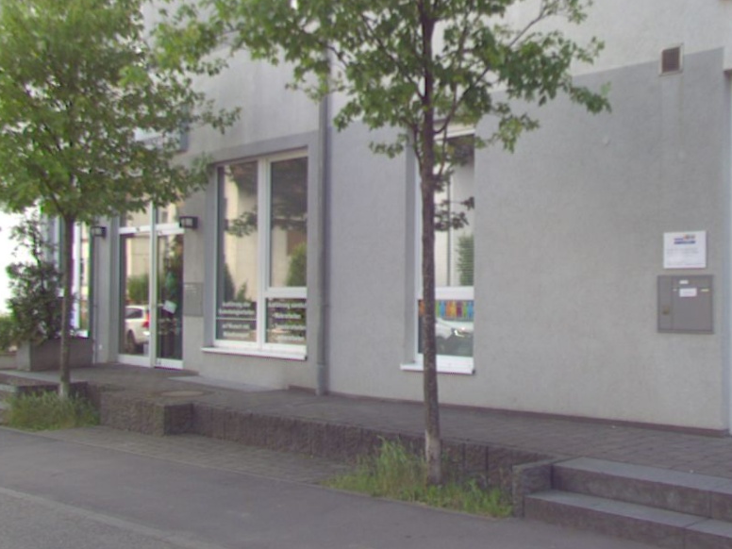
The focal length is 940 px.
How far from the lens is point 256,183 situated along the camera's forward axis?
14068 mm

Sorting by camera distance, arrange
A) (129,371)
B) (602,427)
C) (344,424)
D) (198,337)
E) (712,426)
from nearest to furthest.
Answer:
(712,426) < (602,427) < (344,424) < (198,337) < (129,371)

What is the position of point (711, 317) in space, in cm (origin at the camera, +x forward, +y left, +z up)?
(757, -286, -35)

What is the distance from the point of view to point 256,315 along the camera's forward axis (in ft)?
42.7

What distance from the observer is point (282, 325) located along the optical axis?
41.9 ft

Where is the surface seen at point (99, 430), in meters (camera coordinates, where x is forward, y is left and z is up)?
(11.55, 3.17, -1.82)

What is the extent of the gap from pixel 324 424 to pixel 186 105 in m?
4.70

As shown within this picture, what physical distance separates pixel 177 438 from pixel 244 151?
4125 mm

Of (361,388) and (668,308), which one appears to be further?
(361,388)

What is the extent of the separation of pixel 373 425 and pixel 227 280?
5.72 m

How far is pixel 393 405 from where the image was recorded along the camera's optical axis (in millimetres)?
10372

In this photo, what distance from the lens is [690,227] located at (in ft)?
25.5

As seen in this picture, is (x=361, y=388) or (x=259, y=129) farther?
(x=259, y=129)

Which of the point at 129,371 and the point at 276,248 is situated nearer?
the point at 276,248

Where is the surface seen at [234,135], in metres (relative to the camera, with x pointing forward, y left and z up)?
(13.20, 1.80, 1.87)

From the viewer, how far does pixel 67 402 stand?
39.5 ft

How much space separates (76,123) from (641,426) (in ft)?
23.1

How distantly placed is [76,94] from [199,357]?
3929 mm

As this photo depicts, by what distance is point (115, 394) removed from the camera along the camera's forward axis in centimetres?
1232

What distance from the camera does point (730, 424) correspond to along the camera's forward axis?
7502 mm

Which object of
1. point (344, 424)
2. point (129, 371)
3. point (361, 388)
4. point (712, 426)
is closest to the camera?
point (712, 426)

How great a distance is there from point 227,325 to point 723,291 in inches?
320

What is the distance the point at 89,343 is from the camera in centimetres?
1538
